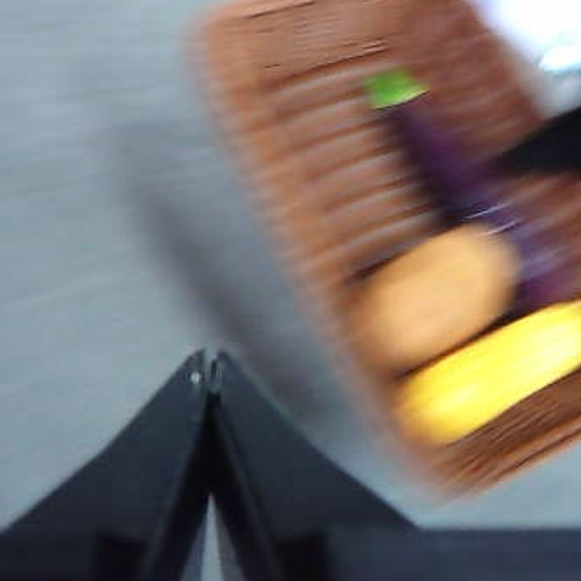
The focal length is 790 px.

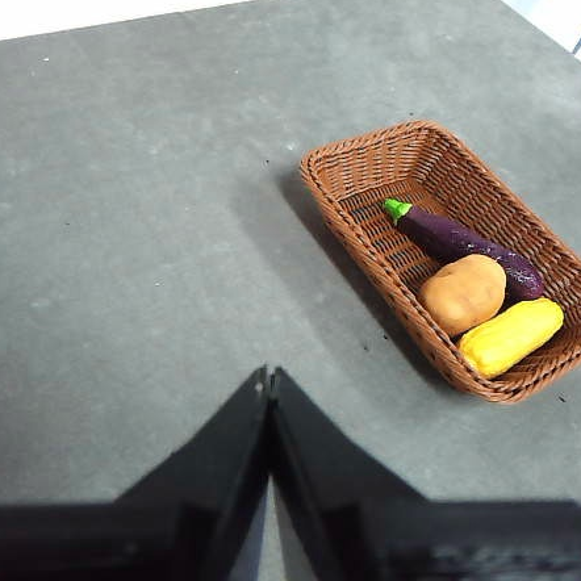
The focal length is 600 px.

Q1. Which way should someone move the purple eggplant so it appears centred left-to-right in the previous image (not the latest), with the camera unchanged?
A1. left

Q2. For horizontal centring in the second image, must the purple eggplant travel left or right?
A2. left

